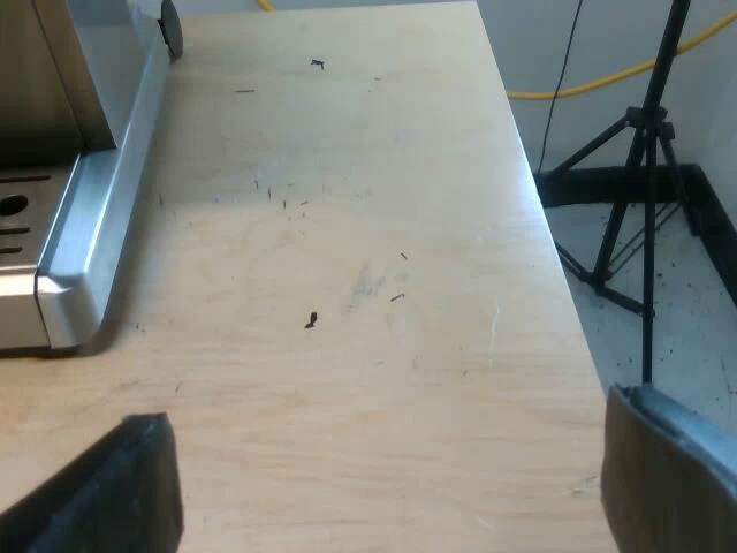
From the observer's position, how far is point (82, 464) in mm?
83

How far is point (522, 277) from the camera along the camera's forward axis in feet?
1.478

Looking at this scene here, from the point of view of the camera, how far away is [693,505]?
0.084 metres

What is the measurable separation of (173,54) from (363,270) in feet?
1.029

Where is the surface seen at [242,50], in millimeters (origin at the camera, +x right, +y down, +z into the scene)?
(-125, -218, 647)

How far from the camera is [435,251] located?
1.536ft

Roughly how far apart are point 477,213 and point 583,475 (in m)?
0.202

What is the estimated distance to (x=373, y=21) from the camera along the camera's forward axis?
2.225 feet

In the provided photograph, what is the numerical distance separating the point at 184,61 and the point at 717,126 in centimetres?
120.7

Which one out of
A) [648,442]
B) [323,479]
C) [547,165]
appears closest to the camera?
[648,442]

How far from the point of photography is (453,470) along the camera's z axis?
1.184 ft

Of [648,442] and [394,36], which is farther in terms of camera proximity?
[394,36]

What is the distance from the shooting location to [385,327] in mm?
425

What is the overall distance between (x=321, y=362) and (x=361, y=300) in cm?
5.2

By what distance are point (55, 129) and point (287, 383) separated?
222 mm

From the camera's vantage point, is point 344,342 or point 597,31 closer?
point 344,342

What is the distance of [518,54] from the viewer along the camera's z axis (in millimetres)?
1186

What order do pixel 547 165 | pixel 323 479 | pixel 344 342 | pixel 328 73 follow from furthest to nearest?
1. pixel 547 165
2. pixel 328 73
3. pixel 344 342
4. pixel 323 479

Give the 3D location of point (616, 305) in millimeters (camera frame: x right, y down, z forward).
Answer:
(460, 32, 1367)

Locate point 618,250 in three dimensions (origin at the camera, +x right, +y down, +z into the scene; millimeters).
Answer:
(486, -78, 1432)

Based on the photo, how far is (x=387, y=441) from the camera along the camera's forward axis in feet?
1.223

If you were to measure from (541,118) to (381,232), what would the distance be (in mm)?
864

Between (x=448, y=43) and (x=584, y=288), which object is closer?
(x=448, y=43)
